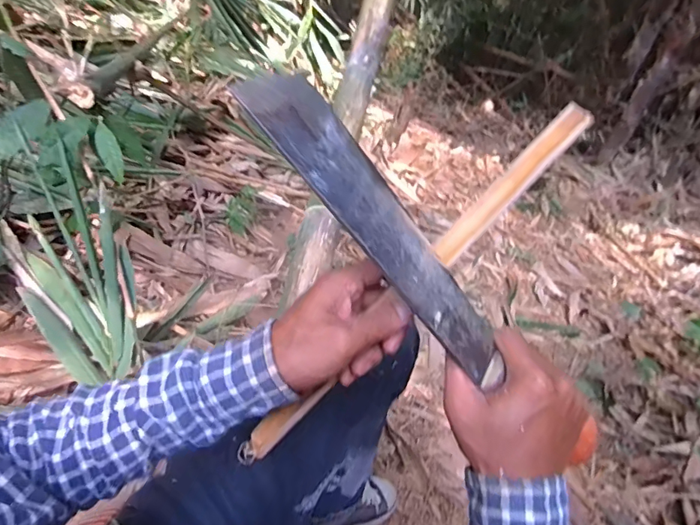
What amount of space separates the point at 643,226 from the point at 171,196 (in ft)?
7.378

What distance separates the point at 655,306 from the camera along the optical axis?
1787 mm

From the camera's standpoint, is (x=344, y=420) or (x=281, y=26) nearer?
(x=344, y=420)

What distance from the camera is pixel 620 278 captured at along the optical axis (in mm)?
1988

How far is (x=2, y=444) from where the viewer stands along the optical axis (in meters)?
0.313

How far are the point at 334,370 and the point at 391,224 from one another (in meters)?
0.099

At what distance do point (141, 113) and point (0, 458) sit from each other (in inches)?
58.32

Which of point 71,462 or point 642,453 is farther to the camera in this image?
point 642,453

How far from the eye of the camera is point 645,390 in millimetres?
1351

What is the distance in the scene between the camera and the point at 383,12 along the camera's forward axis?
3.755 ft

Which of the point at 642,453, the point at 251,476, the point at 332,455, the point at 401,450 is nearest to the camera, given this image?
the point at 251,476

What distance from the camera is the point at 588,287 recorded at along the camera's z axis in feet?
6.600

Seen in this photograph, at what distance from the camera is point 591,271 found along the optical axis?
2.033m

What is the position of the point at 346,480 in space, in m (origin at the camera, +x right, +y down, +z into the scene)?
(-0.005, 0.328, 0.693)

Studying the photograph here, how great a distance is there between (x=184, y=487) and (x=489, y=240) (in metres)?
1.874

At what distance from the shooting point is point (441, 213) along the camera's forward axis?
76.85 inches

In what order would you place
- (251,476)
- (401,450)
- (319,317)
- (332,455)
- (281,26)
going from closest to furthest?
1. (319,317)
2. (251,476)
3. (332,455)
4. (401,450)
5. (281,26)

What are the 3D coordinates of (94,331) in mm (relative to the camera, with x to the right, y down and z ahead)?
(-406, 109, 734)

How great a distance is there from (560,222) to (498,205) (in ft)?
7.908

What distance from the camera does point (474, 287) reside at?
1.757m

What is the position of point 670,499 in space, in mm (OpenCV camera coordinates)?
(701, 517, 999)

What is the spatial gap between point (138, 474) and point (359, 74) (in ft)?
3.052

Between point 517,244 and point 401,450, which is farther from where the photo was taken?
point 517,244
